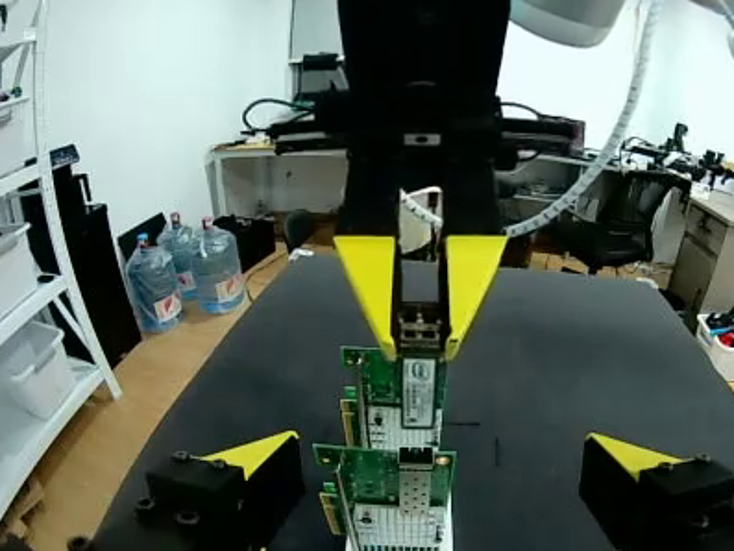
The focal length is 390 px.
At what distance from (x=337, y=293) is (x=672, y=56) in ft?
10.34

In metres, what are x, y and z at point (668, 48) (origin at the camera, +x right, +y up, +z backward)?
(2.153, 1.809, -1.910)

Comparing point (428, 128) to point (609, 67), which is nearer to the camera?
point (428, 128)

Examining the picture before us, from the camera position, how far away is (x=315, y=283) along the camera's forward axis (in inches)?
24.74

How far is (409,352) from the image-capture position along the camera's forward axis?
122 millimetres

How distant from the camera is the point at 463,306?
4.50 inches

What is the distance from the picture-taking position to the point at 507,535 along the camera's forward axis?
0.24 meters

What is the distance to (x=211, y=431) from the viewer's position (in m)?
0.35

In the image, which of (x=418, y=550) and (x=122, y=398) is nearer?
(x=418, y=550)

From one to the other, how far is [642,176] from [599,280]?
49.49 inches

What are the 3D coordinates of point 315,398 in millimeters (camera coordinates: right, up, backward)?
(-58, -128, -397)

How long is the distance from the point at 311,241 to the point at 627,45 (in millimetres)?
2897

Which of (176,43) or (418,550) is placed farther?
(176,43)

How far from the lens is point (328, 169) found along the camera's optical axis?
10.279 ft

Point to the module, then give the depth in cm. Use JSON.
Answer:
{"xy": [418, 376], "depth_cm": 12.9}

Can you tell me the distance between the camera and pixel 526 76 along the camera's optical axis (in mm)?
2463

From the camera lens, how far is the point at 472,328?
19.75 inches

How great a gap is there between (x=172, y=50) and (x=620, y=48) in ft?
10.22
